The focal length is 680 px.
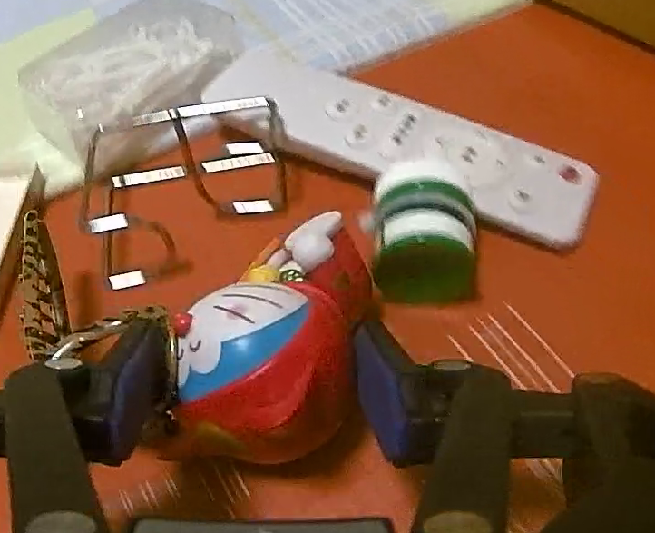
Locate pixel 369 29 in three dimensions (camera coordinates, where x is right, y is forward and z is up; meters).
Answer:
(0.020, 0.295, 0.107)

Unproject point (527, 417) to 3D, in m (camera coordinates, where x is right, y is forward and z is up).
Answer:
(0.030, 0.099, -0.023)

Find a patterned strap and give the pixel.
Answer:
[43, 274]

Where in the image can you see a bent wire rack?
(187,167)

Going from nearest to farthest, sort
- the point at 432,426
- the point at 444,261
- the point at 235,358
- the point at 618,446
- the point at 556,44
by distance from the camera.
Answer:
the point at 618,446
the point at 432,426
the point at 235,358
the point at 444,261
the point at 556,44

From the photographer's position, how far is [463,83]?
10.67 inches

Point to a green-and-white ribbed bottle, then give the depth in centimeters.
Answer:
(424, 230), 18.6 centimeters

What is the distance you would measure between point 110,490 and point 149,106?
0.148 m

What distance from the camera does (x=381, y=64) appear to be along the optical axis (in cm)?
28.3

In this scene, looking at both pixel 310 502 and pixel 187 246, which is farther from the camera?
pixel 187 246

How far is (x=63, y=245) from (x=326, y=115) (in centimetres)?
10.6

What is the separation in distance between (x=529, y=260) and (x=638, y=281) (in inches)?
1.45

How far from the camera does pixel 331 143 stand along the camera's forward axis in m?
0.231

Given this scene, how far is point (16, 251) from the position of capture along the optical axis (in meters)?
0.227

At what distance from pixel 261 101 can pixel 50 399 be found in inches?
6.58

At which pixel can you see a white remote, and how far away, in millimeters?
[523, 188], 215 millimeters

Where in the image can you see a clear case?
(132,58)

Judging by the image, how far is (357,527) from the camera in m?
0.066

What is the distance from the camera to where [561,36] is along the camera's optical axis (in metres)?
0.288

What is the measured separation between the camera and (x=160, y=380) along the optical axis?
13.4 centimetres

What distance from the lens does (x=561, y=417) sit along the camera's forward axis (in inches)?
3.84
